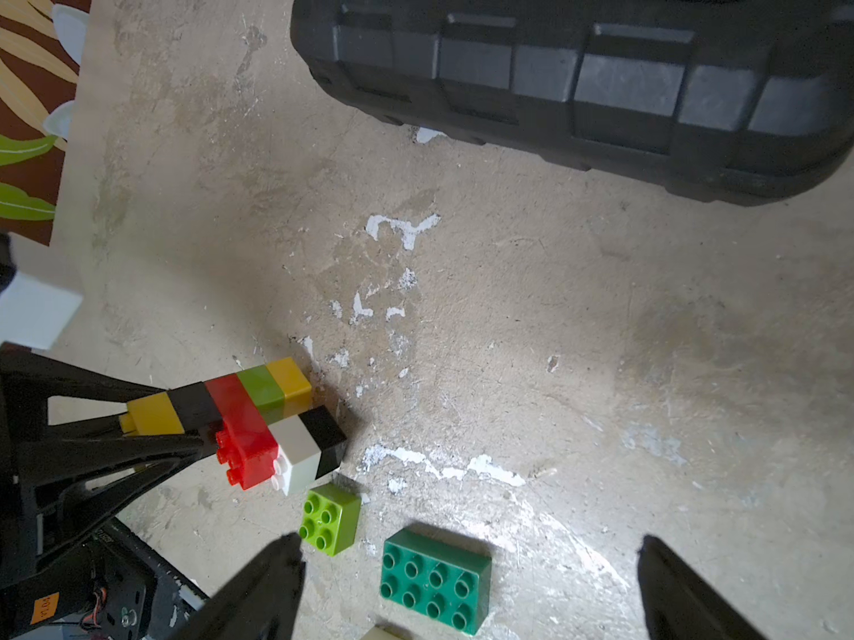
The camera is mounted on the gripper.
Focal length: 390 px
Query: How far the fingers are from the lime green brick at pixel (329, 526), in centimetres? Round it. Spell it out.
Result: Nineteen centimetres
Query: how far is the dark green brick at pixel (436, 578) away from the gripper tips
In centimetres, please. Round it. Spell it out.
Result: Fifteen centimetres
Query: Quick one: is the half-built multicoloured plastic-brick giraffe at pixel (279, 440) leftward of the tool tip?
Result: Yes
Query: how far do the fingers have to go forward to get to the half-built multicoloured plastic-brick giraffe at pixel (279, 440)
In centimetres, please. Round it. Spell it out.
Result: Twelve centimetres
